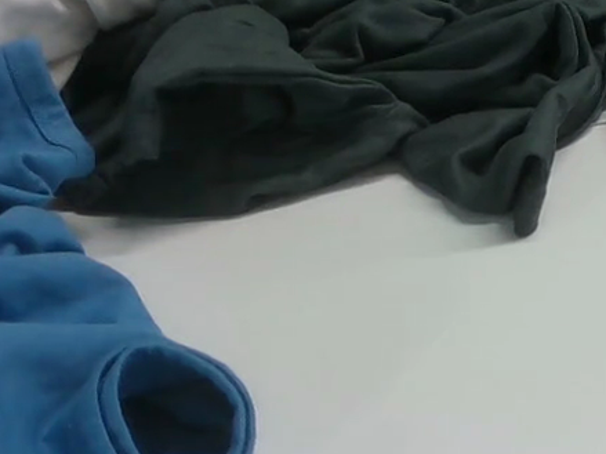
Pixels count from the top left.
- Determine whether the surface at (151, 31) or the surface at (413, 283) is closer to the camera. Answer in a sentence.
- Of the surface at (151, 31) and the surface at (413, 283), the shallower in depth is the surface at (413, 283).
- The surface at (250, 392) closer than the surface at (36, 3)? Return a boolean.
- true
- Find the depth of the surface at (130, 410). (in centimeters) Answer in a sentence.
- The surface at (130, 410) is at a depth of 39.2 cm.
